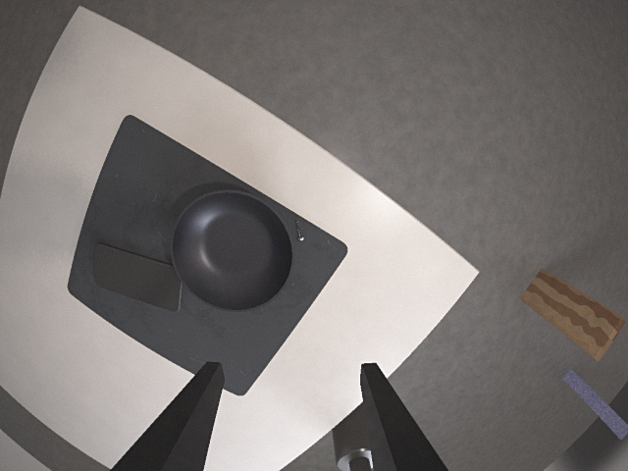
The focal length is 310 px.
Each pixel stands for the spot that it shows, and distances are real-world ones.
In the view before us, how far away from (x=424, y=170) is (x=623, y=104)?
1.785 meters

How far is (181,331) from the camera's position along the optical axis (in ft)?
1.313

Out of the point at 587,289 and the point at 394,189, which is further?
the point at 587,289

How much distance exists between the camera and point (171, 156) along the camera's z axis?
338 mm

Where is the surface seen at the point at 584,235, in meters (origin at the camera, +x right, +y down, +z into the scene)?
(1.743, -0.003, 1.439)

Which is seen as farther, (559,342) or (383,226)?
(559,342)

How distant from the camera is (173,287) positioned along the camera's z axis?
14.70 inches

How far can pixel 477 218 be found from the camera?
1.372 m

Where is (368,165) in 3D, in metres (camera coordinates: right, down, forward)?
(0.235, -0.302, 1.286)

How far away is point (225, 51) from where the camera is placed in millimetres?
1123

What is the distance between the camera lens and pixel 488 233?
1395 mm

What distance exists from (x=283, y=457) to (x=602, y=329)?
1.445m

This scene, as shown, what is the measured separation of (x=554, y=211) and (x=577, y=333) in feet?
2.331

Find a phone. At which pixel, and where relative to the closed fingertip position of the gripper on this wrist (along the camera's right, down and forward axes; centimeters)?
(137, 277), offset (-22.8, -0.9, 23.2)

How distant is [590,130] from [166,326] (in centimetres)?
223.6

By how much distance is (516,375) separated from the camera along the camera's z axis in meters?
1.694

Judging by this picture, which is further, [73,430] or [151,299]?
[73,430]

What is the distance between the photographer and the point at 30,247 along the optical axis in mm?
356
